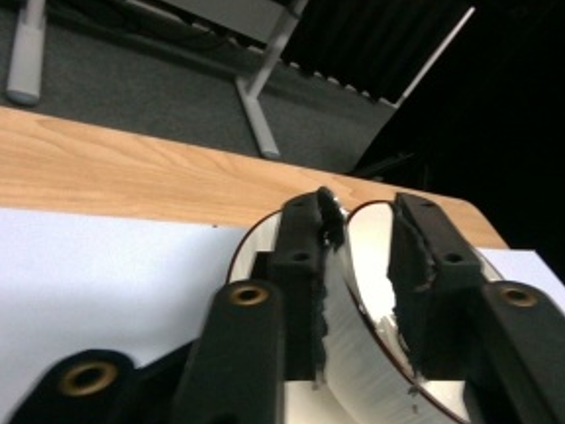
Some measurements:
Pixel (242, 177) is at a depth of 32.7 cm.
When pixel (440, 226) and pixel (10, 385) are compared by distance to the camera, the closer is pixel (440, 226).
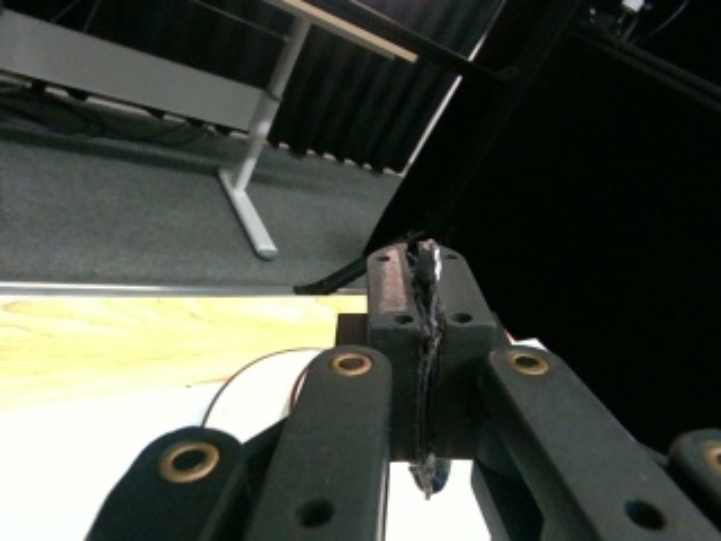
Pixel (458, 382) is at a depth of 8.2 cm.
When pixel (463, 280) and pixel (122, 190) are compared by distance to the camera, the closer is pixel (463, 280).
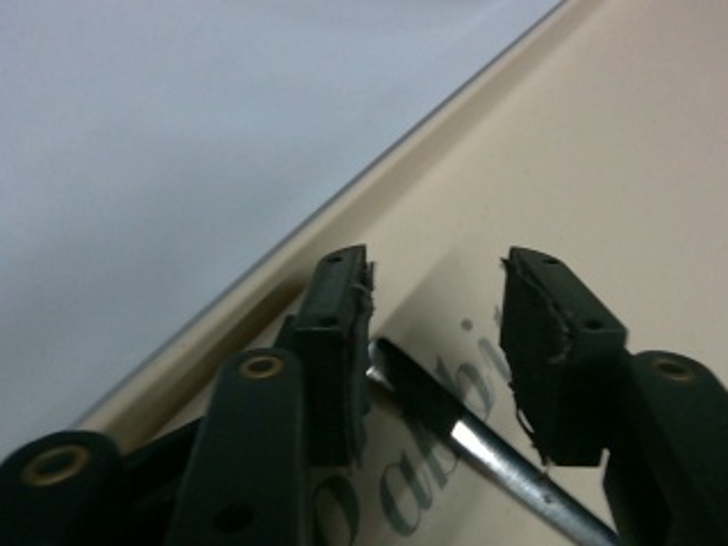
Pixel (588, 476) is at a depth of 10.9 cm.
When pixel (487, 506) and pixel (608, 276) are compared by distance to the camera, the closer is pixel (487, 506).
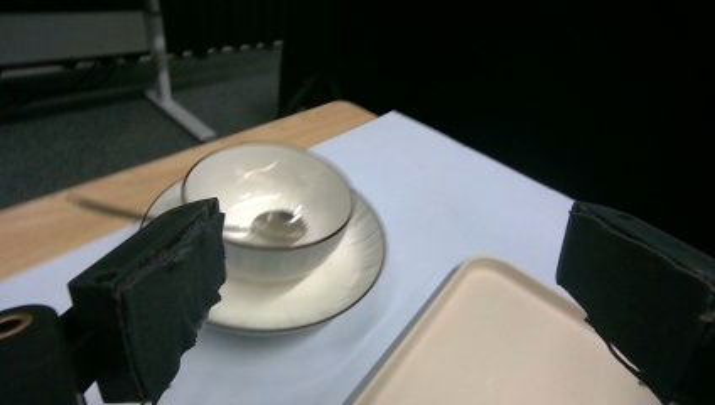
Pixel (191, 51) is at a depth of 210.8 cm.
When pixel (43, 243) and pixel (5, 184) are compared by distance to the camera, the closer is pixel (43, 243).
